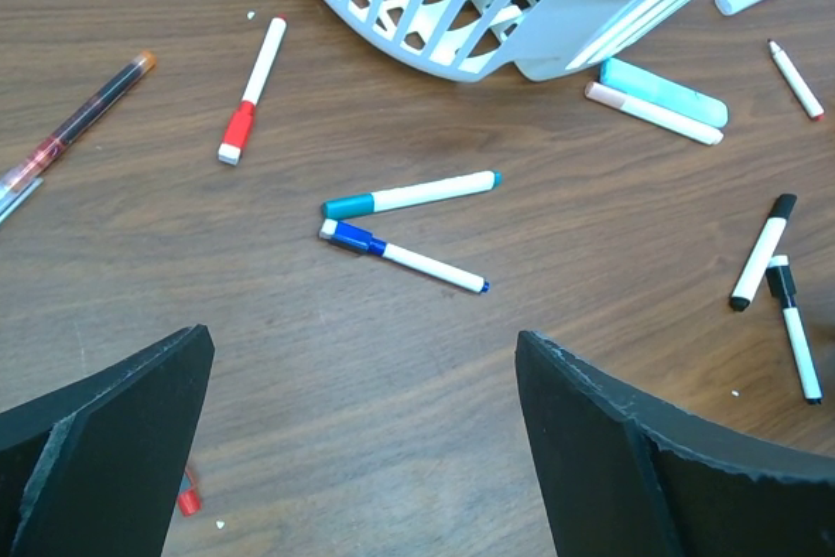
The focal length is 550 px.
lateral offset of the white basket at (496, 6) from the gripper fingers? Round it. -> 0.07 m to the right.
you're the gripper. is the blue cap at (356, 239) less than 0.35 m from your fingertips? Return a boolean. -> True
how far till the fingertips are even with the white basket at (496, 6)
Round it. -> 0.22 m.
For alignment with the teal cap at (351, 204), is a rightward move of the end effector required? Return a boolean. -> False
